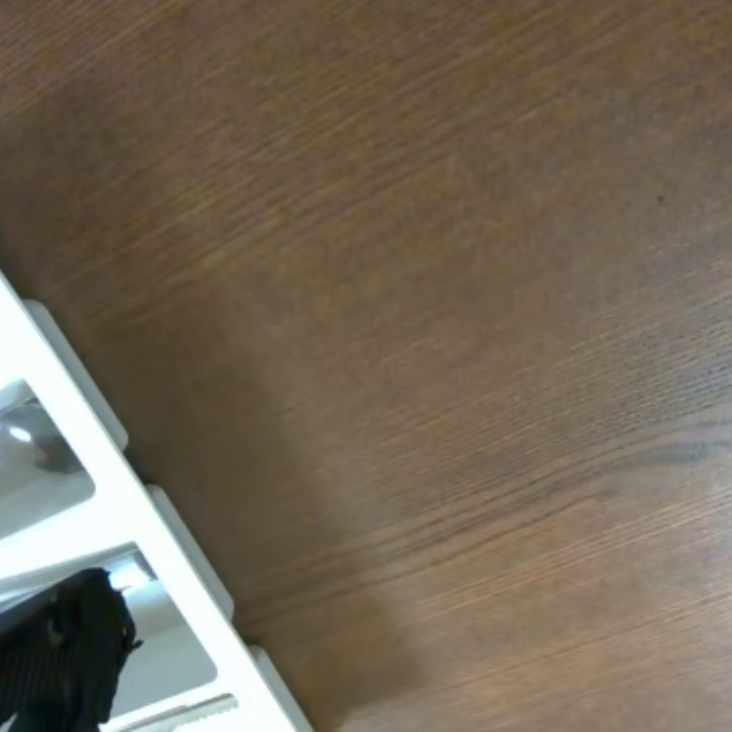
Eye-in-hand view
How far must you still advance to be level with the spoon @ [15, 436]? Tell me briefly. Close to 22.4 cm.
Which way is the spoon @ [15, 436], left or right of the gripper jaws? Tell me briefly. Left!
